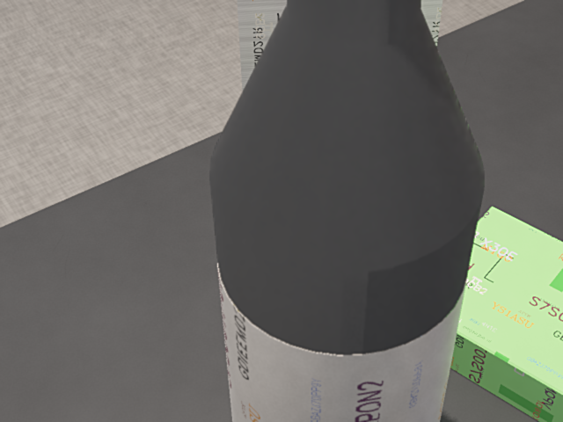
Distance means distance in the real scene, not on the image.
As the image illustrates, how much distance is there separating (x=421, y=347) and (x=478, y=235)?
198 millimetres

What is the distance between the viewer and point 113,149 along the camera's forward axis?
1.879 m

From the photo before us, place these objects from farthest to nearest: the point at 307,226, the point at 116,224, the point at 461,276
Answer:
the point at 116,224
the point at 461,276
the point at 307,226

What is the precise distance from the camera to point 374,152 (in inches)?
8.81

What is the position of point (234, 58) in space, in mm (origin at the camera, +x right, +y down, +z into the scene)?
(-104, -337, 2083)

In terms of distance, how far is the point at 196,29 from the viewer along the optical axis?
216.3 centimetres

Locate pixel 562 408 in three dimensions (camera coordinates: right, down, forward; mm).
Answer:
(119, 84, 400)

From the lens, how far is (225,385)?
17.03 inches

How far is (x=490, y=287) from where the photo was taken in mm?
435

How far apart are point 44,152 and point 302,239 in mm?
1713

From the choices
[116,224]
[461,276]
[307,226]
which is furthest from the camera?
[116,224]

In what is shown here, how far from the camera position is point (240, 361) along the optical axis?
291 mm

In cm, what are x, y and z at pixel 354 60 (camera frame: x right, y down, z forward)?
(1.7, -3.4, 21.5)

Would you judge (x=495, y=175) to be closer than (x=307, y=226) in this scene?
No

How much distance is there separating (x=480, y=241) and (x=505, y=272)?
0.021m

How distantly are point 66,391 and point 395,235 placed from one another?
248 millimetres

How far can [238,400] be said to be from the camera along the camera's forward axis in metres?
0.312

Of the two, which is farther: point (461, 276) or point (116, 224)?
point (116, 224)

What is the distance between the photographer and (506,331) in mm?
417

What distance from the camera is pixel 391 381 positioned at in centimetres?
27.4

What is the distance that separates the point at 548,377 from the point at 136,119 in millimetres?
1618

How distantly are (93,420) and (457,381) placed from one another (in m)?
0.165

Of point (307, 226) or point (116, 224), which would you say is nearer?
point (307, 226)
